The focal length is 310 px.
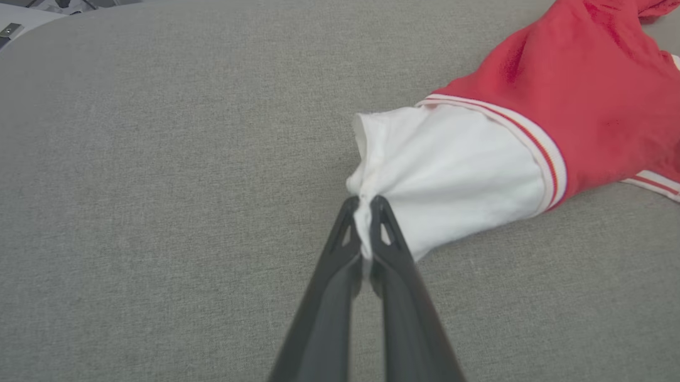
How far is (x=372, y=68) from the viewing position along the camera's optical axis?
10.52 inches

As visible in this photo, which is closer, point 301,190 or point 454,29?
point 301,190

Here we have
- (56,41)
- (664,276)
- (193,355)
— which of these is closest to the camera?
(193,355)

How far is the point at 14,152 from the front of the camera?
0.770 ft

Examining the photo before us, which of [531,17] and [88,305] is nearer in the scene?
[88,305]

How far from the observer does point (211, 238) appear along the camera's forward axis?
0.676ft

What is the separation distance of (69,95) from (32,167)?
0.224 feet

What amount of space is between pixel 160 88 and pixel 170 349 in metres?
0.199

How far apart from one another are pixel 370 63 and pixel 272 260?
7.37 inches

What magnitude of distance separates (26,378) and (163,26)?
29.3cm

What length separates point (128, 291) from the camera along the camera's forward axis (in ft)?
0.635

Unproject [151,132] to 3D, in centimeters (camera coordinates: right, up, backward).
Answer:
(-14.5, 4.5, -23.8)

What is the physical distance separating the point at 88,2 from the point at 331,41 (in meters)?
0.809

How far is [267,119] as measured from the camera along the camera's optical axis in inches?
9.55

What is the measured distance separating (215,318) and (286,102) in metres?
0.165

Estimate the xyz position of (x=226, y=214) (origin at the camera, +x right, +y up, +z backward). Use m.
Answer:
(-0.077, -0.016, -0.212)

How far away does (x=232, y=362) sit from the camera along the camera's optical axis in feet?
0.597

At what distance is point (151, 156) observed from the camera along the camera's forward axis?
0.229 m

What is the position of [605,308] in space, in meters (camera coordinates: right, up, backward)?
(0.180, -0.080, -0.195)

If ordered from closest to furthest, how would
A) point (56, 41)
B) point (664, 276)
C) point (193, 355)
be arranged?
point (193, 355) → point (664, 276) → point (56, 41)

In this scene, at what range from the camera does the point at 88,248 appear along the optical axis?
0.203m

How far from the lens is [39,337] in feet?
0.601
